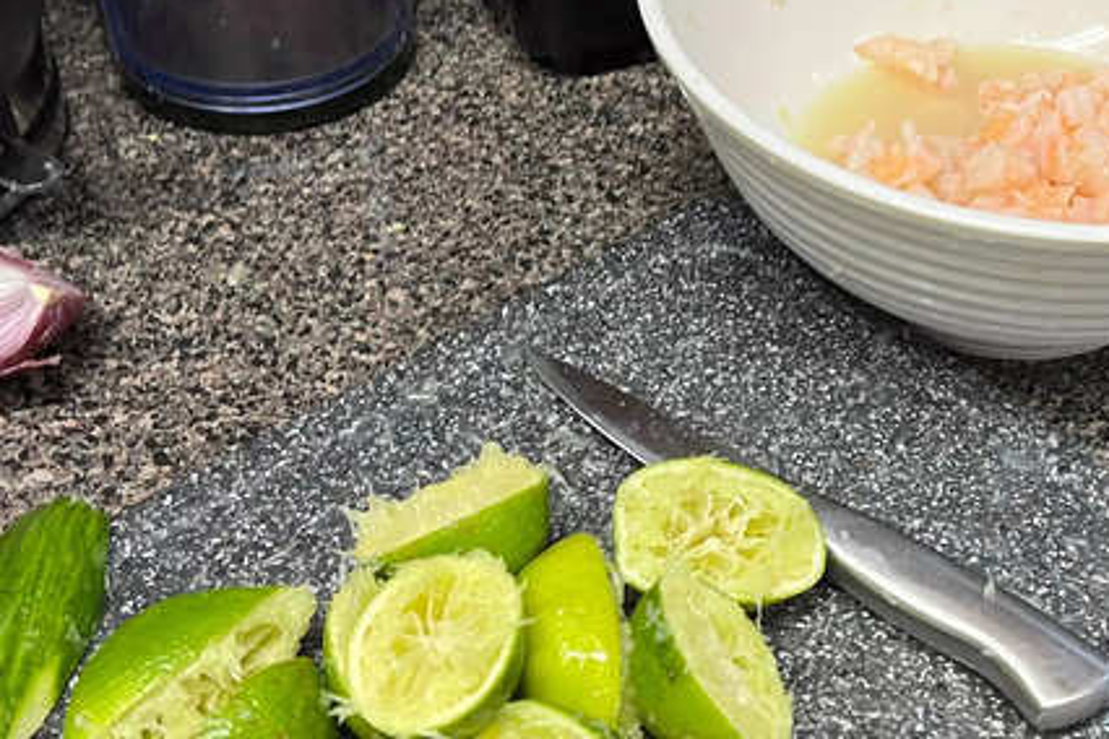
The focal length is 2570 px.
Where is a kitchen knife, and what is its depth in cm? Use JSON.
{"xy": [889, 571], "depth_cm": 69.1}
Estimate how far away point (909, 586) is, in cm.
68.8
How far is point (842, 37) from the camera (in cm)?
84.2
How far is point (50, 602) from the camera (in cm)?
69.1
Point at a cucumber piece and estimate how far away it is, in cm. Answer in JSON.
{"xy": [9, 659], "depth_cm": 67.8}
